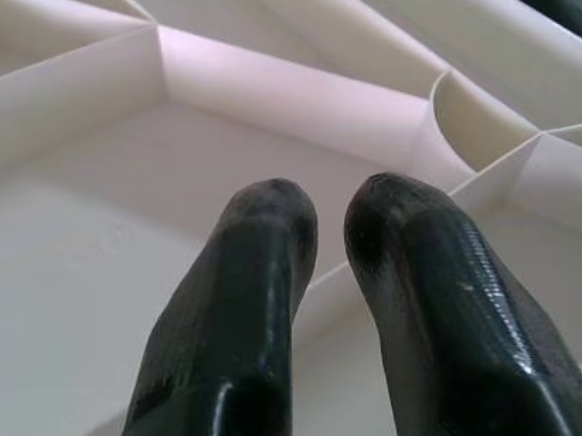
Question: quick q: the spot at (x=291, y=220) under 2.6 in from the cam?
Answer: no

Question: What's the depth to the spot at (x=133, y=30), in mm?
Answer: It's 194 mm away.

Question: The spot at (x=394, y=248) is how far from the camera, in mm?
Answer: It's about 76 mm away.

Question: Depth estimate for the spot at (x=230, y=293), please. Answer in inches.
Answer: 2.5 in, roughly.

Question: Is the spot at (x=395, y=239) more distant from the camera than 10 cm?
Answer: no

